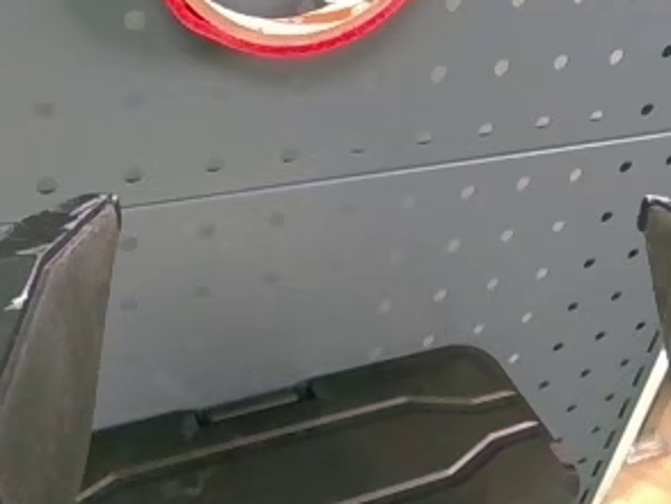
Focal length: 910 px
Of the spot at [259, 154] and the spot at [303, 386], the one farther from the camera is the spot at [303, 386].
Judging by eye, the spot at [543, 207] is 346 mm from the camera.
The distance separating the spot at [42, 237] and the spot at [303, 386] is roughly 244 mm.
Seen from the camera, the spot at [461, 170] lies at a depth of 317 mm.
Between the spot at [271, 202] and the spot at [543, 207], the distance is 115 mm.
Of the spot at [255, 106] and the spot at [42, 237], the one nearer the lens is the spot at [42, 237].
The distance between the camera and the spot at [271, 202] comes out to 288 mm.
The real-world distance between the spot at [255, 106] and the spot at [259, 154] is approximately 17 mm.
